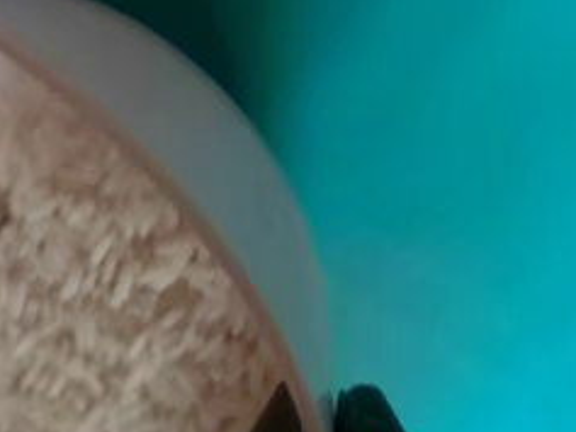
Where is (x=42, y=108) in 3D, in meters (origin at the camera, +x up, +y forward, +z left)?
(0.017, 0.122, 0.037)

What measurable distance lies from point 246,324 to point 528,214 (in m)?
0.056

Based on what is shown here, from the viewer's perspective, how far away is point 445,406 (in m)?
0.162

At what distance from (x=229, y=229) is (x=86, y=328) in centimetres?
2.8

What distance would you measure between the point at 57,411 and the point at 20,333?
14mm

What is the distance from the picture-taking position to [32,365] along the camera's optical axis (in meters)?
0.134

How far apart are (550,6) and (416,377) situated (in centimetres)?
7.6

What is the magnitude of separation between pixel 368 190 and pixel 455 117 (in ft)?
0.066

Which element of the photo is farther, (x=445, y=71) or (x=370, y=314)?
(x=370, y=314)

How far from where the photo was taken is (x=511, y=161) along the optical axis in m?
0.138

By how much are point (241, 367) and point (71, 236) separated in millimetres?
34

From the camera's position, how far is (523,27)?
0.417 ft

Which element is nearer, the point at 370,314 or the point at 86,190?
the point at 86,190

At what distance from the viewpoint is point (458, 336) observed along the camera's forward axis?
0.508 ft

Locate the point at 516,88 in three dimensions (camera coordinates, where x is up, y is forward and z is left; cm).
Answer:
(2.2, 13.2, -3.9)

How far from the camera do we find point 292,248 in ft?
0.460

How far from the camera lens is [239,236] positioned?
0.420 feet

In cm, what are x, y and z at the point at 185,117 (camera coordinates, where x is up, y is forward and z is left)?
(1.6, 12.5, 1.6)

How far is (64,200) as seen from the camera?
0.125m

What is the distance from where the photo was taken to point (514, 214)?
14.3 centimetres
